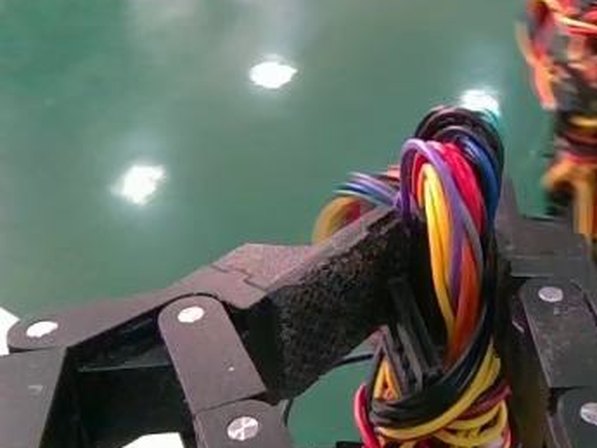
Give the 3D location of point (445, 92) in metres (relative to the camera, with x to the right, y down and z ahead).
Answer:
(0.464, -0.413, 2.317)

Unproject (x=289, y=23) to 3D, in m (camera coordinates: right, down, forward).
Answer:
(-0.025, -0.727, 2.730)

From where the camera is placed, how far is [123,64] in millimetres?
2603

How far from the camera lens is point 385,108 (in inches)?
89.31

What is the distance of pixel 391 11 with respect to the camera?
2.732 m

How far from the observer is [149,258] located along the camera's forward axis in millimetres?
1877

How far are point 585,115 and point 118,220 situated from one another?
5.938 ft

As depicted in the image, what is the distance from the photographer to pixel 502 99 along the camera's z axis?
225.9 cm

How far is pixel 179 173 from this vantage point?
211.5 cm

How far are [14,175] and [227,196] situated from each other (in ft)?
2.034

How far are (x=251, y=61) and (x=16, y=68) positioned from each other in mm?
793

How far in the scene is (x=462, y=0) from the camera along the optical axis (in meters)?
2.751

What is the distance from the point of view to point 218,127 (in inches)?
89.37

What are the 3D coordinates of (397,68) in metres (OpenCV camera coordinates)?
(0.327, -0.512, 2.439)

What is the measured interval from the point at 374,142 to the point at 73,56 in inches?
46.35

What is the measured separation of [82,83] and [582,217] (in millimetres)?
2413

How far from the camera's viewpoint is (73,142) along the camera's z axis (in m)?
2.286
